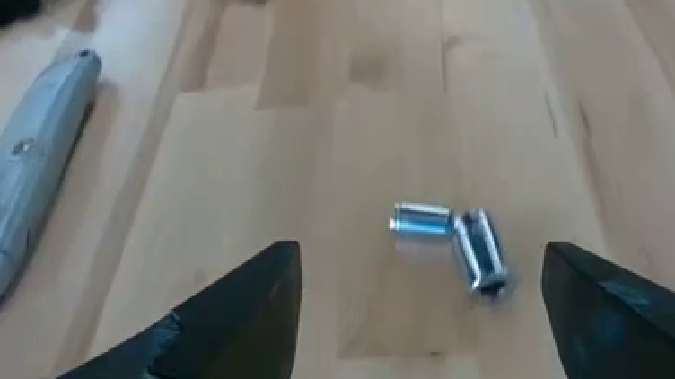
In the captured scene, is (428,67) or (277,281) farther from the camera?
(428,67)

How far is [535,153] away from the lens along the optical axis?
0.724 feet

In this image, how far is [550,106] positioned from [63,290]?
0.671 ft

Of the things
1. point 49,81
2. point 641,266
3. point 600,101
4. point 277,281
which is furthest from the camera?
point 49,81

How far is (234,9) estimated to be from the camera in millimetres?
332

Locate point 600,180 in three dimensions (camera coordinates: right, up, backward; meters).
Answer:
(0.096, 0.003, -0.206)

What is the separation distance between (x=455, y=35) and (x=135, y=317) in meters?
0.188

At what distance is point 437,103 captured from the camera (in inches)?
9.82

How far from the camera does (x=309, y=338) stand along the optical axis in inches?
7.56

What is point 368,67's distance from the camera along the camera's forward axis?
0.276 m

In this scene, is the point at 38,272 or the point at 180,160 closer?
the point at 38,272

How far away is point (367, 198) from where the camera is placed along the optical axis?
0.735ft

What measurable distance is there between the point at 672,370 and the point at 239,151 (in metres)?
0.209

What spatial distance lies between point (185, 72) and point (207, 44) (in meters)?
0.024

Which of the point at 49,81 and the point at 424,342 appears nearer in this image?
the point at 424,342

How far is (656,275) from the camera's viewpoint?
7.06 inches

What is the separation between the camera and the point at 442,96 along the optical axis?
25.2 centimetres

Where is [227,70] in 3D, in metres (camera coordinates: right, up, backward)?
(-0.056, 0.060, -0.296)

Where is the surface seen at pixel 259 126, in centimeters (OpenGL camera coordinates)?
(-3.5, 2.8, -26.3)

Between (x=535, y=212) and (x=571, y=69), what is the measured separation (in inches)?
3.18

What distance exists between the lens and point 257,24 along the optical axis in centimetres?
31.8

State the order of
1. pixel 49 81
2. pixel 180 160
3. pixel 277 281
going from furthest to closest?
pixel 49 81
pixel 180 160
pixel 277 281

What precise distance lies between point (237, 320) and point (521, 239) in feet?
0.476
